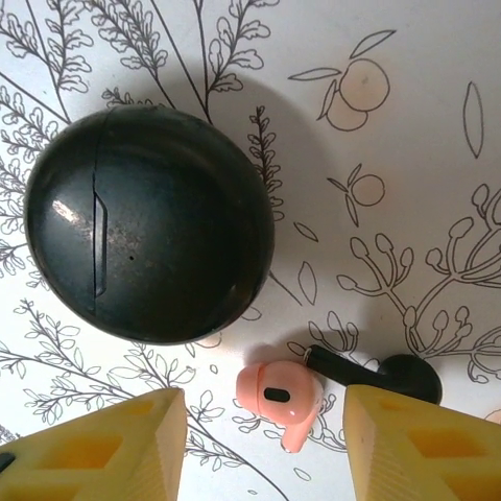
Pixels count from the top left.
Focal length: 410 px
To pan the camera from the loose pink earbud @ (278, 397) toward the black earbud @ (382, 372), which way should it not turn, left or right? -> left
In the camera view, does sliding the loose pink earbud @ (278, 397) away from the black round disc mean moving it left or right? -> right
Picture this frame reflected across its horizontal center line. On which side of the black round disc, right or left, does the black earbud @ (382, 372) land? -> right
